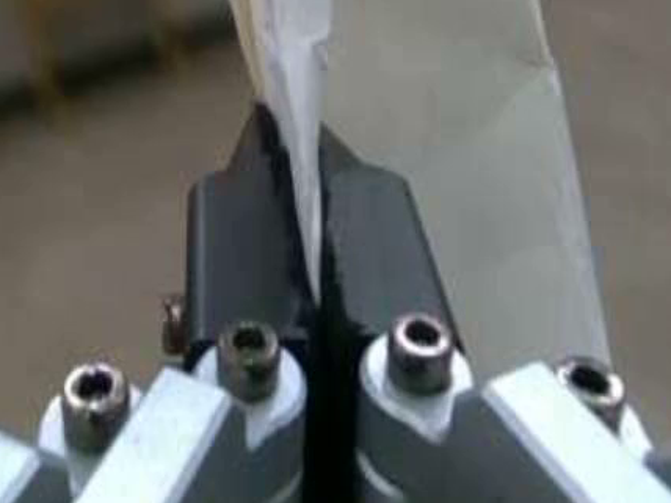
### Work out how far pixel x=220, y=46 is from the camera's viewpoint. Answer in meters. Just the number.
1.98

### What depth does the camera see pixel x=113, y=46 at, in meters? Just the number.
2.01

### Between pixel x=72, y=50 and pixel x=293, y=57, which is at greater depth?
pixel x=72, y=50

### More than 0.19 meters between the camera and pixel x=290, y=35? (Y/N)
N

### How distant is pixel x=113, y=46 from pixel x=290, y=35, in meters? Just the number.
2.02

